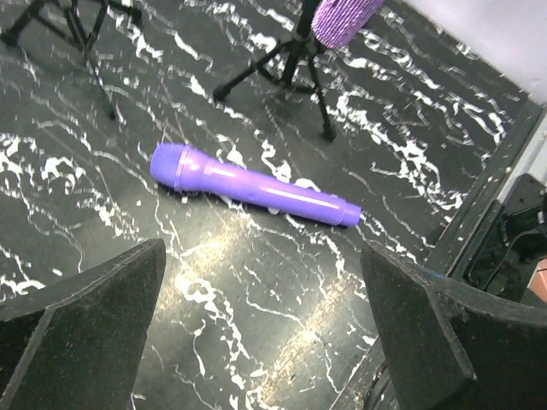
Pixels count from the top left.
the violet microphone at (256, 186) depth estimate = 14.1 inches.
sensor-to-point at (429, 76) distance = 19.9 inches.
the point at (173, 139) z-depth = 15.6 inches.
which nearer the point at (432, 216) vs the point at (167, 223) = The point at (167, 223).
the point at (73, 90) distance from viewpoint = 15.5 inches.
the violet microphone at (256, 186) / the point at (440, 73) distance = 14.5 inches.
